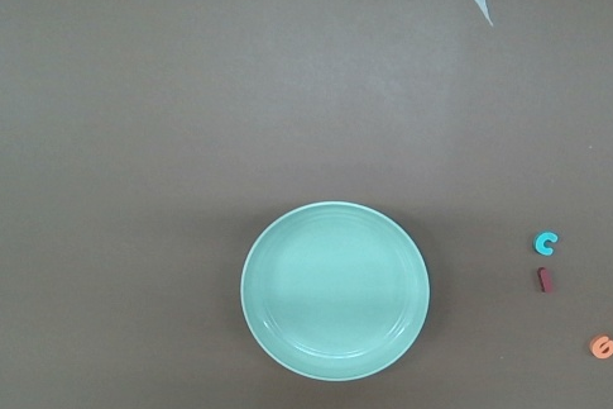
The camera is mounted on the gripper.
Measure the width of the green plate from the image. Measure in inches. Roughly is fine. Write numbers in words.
eight inches
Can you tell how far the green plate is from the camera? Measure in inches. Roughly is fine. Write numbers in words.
twenty-one inches
